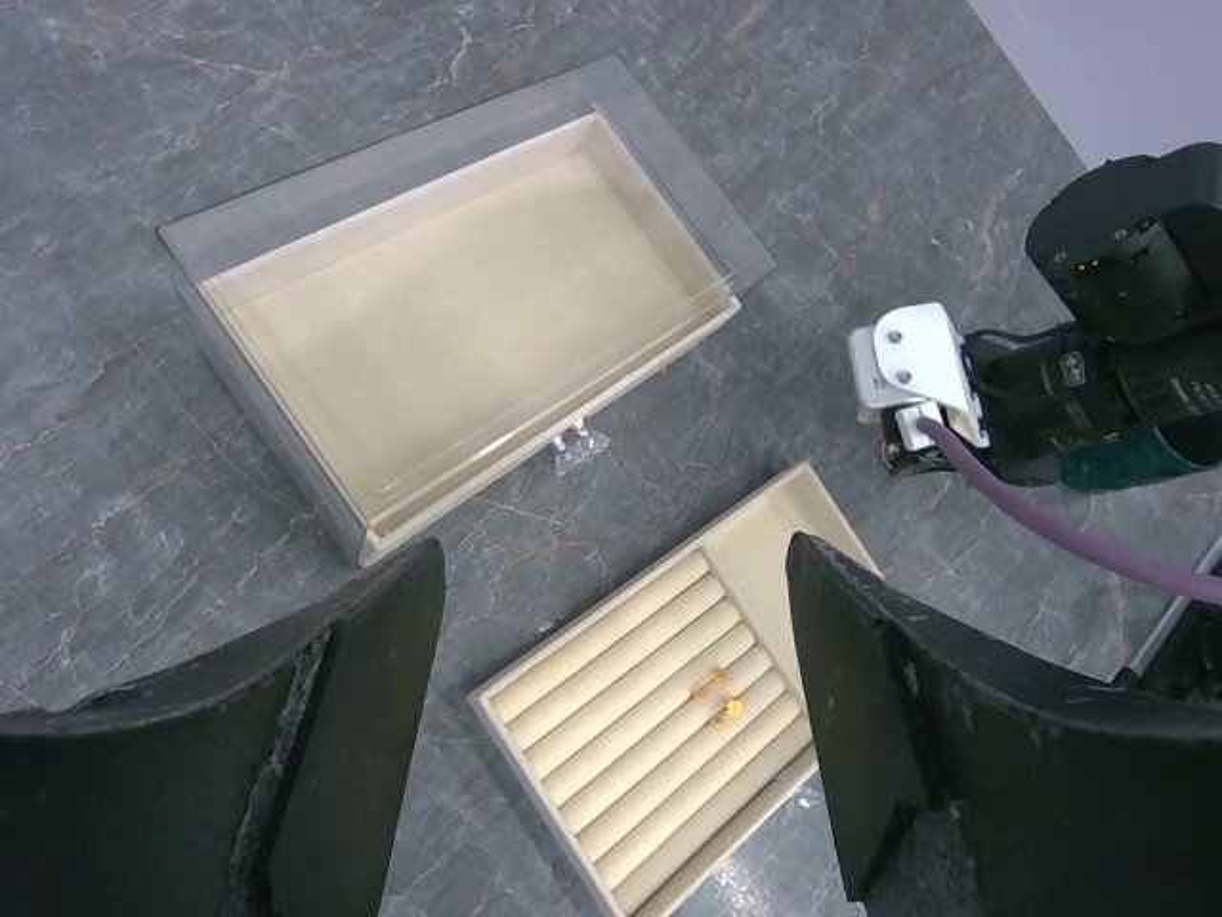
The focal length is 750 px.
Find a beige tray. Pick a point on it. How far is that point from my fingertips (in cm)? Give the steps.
Where the fingertips would meet: pixel (613, 554), depth ≈ 14.9 cm
Beige tray: pixel (646, 788), depth ≈ 36.6 cm
Ahead = object depth - fingertip depth = 36.6 - 14.9 = 21.7 cm
Right of the fingertips ≈ 1.4 cm
Down from the fingertips ≈ 14.2 cm
Distance = √(ahead² + right² + down²) = √(21.7² + 1.4² + 14.2²) = 26.0 cm
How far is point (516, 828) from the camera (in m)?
0.353
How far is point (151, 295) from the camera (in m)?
0.361
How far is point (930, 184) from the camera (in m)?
0.591
